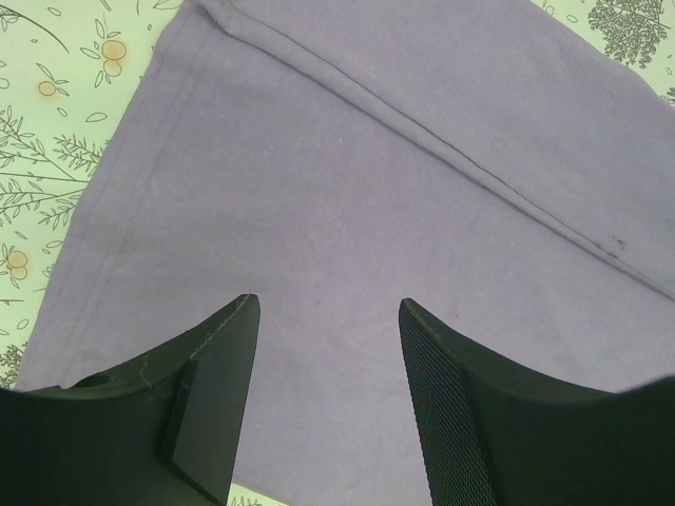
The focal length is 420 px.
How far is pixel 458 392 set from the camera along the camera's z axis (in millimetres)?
79

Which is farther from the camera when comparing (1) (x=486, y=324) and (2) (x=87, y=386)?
(1) (x=486, y=324)

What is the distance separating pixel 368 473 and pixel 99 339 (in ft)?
0.622

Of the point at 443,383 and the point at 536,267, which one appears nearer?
the point at 443,383

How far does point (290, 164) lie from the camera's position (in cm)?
24.8

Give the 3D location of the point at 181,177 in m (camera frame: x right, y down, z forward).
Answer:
(-0.086, -0.046, 0.241)

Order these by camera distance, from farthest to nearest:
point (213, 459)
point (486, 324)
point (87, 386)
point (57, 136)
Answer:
point (486, 324), point (57, 136), point (213, 459), point (87, 386)

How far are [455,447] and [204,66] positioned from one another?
236 millimetres

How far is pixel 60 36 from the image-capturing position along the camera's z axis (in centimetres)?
22.7

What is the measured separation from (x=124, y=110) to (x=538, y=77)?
0.842 feet

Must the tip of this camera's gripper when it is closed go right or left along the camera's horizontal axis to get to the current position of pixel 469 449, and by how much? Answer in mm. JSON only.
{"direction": "right", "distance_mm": 26}

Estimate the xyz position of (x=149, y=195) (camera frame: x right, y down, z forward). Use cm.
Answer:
(-10.4, -3.6, 23.9)

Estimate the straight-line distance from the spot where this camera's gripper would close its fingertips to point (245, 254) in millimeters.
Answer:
113

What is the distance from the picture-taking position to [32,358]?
237 mm

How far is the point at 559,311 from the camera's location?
0.280 metres

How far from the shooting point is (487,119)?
26.2 centimetres

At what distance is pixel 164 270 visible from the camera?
0.244 m

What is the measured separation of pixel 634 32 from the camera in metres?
0.274

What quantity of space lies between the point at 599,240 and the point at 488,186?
0.088 metres

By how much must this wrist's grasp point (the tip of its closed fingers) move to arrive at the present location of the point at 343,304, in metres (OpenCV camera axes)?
(0.010, 0.012, 0.111)

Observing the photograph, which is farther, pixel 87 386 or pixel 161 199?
pixel 161 199

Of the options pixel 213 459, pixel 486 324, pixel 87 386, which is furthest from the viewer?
pixel 486 324

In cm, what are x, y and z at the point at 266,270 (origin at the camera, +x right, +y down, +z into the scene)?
(-3.8, 0.8, 25.2)

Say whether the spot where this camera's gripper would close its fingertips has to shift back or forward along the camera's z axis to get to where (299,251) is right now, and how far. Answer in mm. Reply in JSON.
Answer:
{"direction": "forward", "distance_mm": 104}

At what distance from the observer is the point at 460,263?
267 mm

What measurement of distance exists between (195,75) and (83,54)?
0.062m

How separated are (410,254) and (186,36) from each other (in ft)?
0.607
